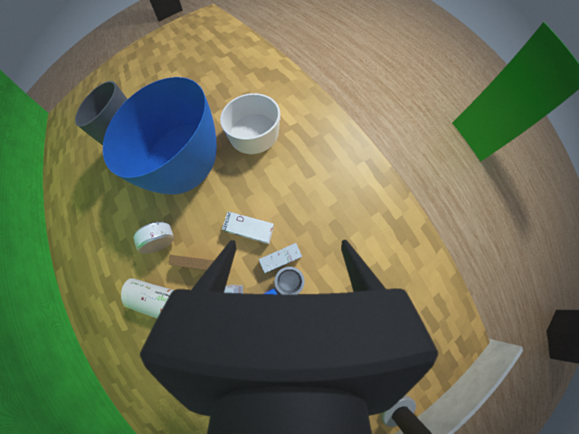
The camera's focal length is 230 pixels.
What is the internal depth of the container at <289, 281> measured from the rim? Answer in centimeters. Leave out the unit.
3.3
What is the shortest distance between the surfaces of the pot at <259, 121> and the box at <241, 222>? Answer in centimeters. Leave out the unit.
14.4
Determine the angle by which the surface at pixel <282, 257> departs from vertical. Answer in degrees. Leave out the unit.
90
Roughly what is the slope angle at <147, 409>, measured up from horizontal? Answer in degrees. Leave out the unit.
0
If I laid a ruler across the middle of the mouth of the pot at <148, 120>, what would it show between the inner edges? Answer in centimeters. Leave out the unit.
23.1
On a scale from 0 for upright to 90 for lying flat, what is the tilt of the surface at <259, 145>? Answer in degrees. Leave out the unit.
4
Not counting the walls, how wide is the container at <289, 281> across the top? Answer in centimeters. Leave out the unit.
4.5
